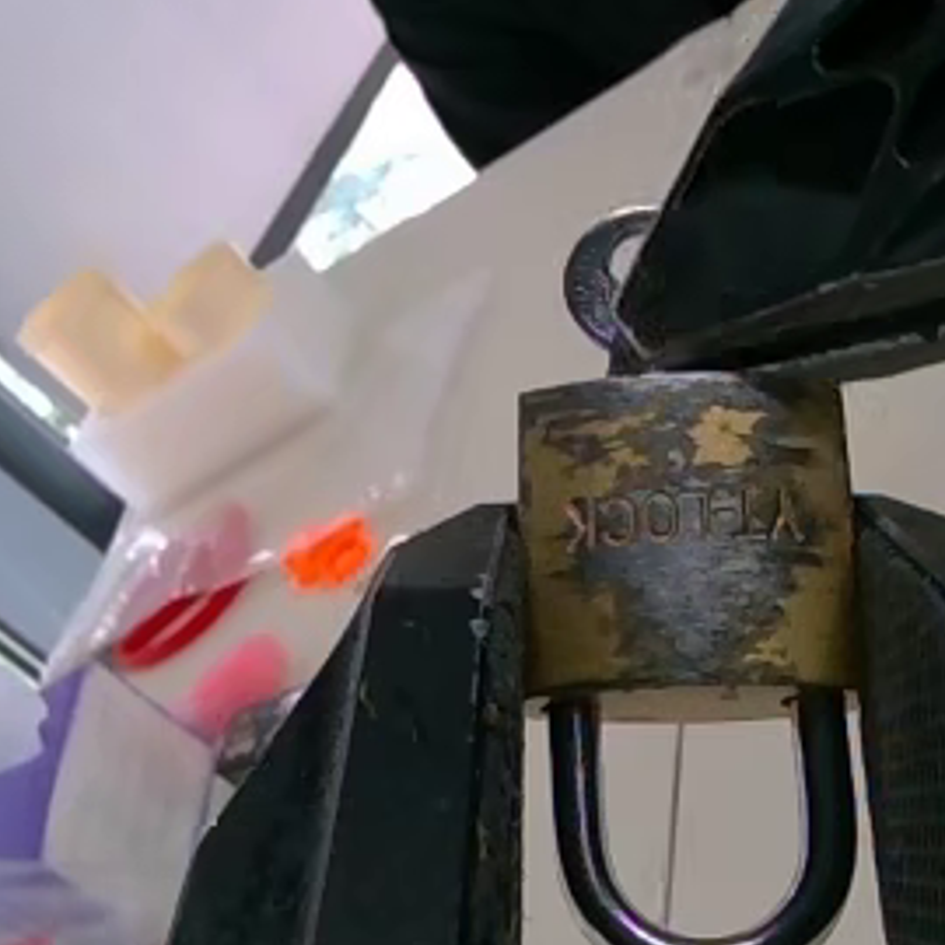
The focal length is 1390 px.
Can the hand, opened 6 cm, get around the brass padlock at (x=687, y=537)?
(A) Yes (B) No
A

